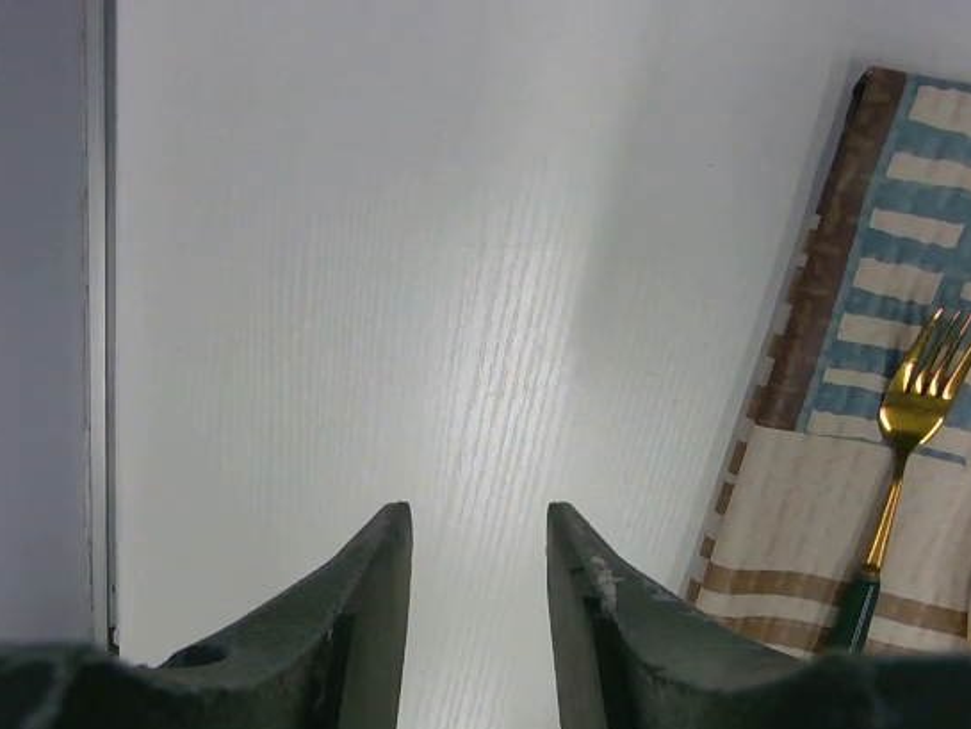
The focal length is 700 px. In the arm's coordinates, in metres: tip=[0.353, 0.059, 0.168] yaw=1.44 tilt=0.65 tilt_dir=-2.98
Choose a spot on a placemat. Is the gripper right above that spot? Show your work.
Placemat: pixel (929, 221)
Going straight down, the gripper lands at: (557, 380)
Gap right in the picture ≈ 0.132 m
Gap up in the picture ≈ 0.064 m
Picture right, in the arm's axes = (cos(yaw), sin(yaw)) = (cos(1.44), sin(1.44)) = (0.130, 0.991)
Picture up, in the arm's axes = (-sin(yaw), cos(yaw)) = (-0.991, 0.130)
Move = gap right × picture right + gap up × picture up = 0.132 × (0.130, 0.991) + 0.064 × (-0.991, 0.130) = (-0.046, 0.139) m
Goal = tip + move = (0.353, 0.059) + (-0.046, 0.139) = (0.307, 0.198) m
Length of the move = √((-0.046)² + 0.139²) = 0.146 m
Lined up (within 0.02 m)? 0.146 ≥ 0.02, so no
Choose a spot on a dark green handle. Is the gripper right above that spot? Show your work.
Dark green handle: pixel (857, 606)
Going straight down, the gripper lands at: (557, 380)
Gap right in the picture ≈ 0.128 m
Gap up in the picture ≈ -0.090 m
Picture right, in the arm's axes = (cos(yaw), sin(yaw)) = (cos(1.44), sin(1.44)) = (0.130, 0.991)
Picture up, in the arm's axes = (-sin(yaw), cos(yaw)) = (-0.991, 0.130)
Move = gap right × picture right + gap up × picture up = 0.128 × (0.130, 0.991) + (-0.090) × (-0.991, 0.130) = (0.106, 0.115) m
Goal = tip + move = (0.353, 0.059) + (0.106, 0.115) = (0.459, 0.174) m
Length of the move = √(0.106² + 0.115²) = 0.156 m
Lined up (within 0.02 m)? 0.156 ≥ 0.02, so no
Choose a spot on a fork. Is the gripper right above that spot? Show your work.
Fork: pixel (922, 393)
Going straight down, the gripper lands at: (557, 380)
Gap right in the picture ≈ 0.140 m
Gap up in the picture ≈ 0.001 m
Picture right, in the arm's axes = (cos(yaw), sin(yaw)) = (cos(1.44), sin(1.44)) = (0.130, 0.991)
Picture up, in the arm's axes = (-sin(yaw), cos(yaw)) = (-0.991, 0.130)
Move = gap right × picture right + gap up × picture up = 0.140 × (0.130, 0.991) + 0.001 × (-0.991, 0.130) = (0.017, 0.139) m
Goal = tip + move = (0.353, 0.059) + (0.017, 0.139) = (0.370, 0.198) m
Length of the move = √(0.017² + 0.139²) = 0.140 m
Lined up (within 0.02 m)? 0.140 ≥ 0.02, so no
